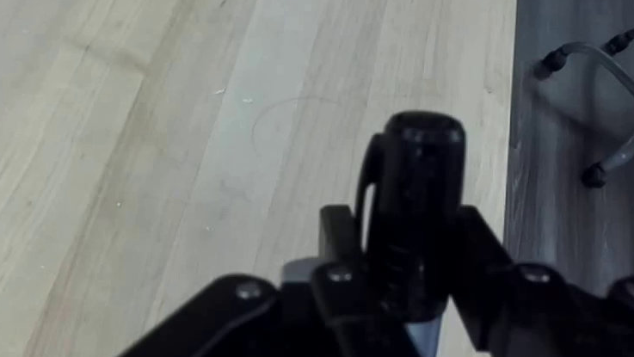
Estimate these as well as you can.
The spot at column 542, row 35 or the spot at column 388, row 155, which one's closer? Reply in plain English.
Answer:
Between the spot at column 388, row 155 and the spot at column 542, row 35, the one that comes first in depth is the spot at column 388, row 155.
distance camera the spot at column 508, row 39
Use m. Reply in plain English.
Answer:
The range from the camera to the spot at column 508, row 39 is 0.482 metres.
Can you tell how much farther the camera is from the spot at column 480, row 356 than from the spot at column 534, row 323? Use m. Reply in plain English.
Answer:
The additional distance from the camera to the spot at column 480, row 356, beyond the spot at column 534, row 323, is 0.243 metres.
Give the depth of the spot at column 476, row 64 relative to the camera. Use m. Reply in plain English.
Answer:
The spot at column 476, row 64 appears at a camera distance of 0.453 metres.
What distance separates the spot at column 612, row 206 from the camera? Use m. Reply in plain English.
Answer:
The spot at column 612, row 206 is at a depth of 1.892 metres.
